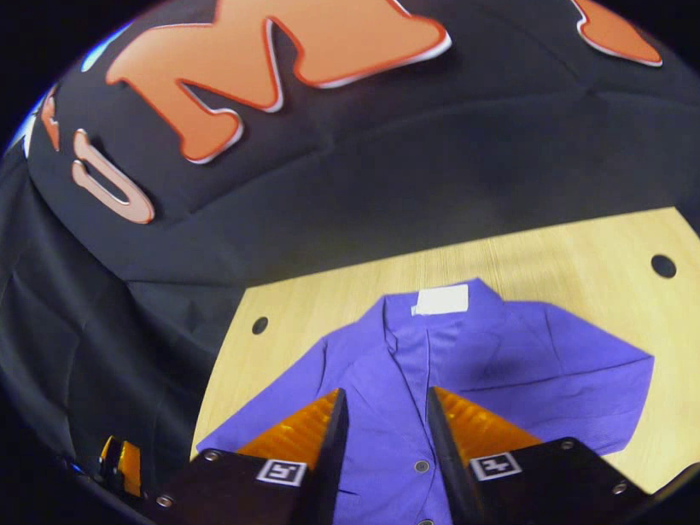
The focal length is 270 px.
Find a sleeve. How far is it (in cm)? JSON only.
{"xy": [293, 389], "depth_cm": 43.8}
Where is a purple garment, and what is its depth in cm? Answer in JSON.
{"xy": [516, 355], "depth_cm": 32.8}
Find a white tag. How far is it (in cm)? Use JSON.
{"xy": [445, 300], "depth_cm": 43.5}
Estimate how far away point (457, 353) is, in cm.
37.0
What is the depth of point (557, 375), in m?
0.281
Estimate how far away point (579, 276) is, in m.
0.362
